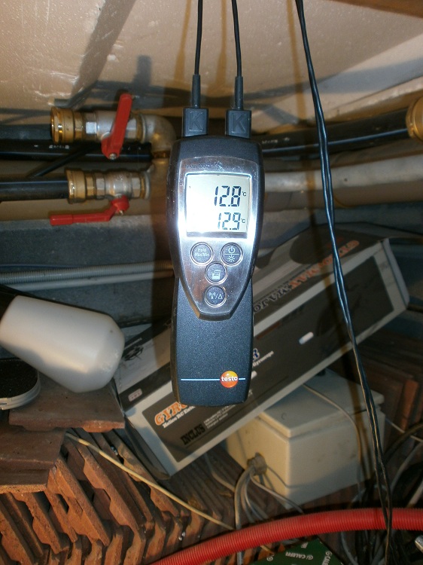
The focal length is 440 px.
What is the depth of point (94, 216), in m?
0.667
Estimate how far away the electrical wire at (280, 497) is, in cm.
60.8
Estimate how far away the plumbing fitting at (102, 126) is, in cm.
66.5
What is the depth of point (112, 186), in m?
0.655
